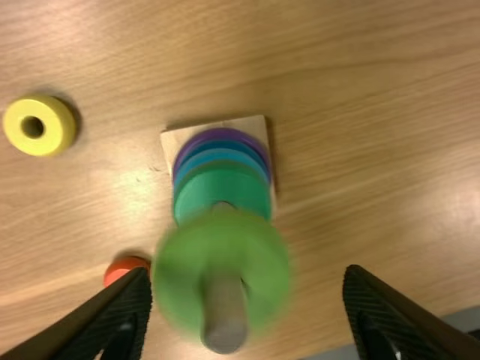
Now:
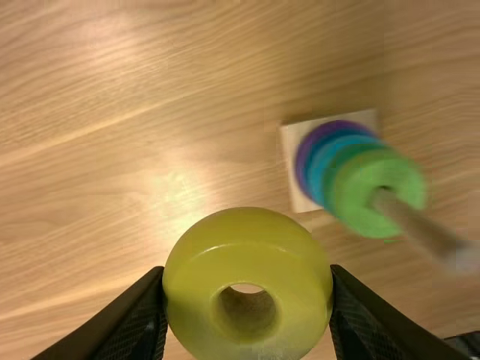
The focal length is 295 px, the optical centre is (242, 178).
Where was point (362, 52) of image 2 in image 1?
[251, 52]
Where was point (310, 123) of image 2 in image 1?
[192, 130]
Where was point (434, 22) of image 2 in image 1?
[326, 24]
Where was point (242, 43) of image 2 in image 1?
[112, 34]
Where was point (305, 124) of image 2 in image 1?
[186, 130]
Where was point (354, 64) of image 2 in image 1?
[242, 65]
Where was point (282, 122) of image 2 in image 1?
[164, 126]
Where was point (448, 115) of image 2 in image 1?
[344, 124]
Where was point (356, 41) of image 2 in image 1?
[243, 39]
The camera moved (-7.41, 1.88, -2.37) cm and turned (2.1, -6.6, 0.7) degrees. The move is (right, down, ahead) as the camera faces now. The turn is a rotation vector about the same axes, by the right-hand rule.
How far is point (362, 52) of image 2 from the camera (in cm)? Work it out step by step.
Same point in image 1: (251, 52)
Lens distortion: small
Without the rotation = (251, 52) rotated by (-2.1, 6.6, -0.7) degrees = (283, 63)
Shift in x = 283 - 362 = -79 px
Pixels from centre = 283 - 242 = 41 px
Depth = (focal length * move right - pixels from centre * move ahead) / shift = (295 * (-7.41) - 41 * (-2.37)) / (-79) = (-2185.95 - (-97.17)) / (-79) = -2088.78 / (-79) = 26.4 cm
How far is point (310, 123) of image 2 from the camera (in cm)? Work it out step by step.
Same point in image 1: (192, 130)
Lens distortion: small
Without the rotation = (192, 130) rotated by (-2.1, 6.6, -0.7) degrees = (226, 142)
Shift in x = 226 - 310 = -84 px
Pixels from centre = 226 - 242 = -16 px
Depth = (focal length * move right - pixels from centre * move ahead) / shift = (295 * (-7.41) - (-16) * (-2.37)) / (-84) = (-2185.95 - 37.92) / (-84) = -2223.87 / (-84) = 26.5 cm
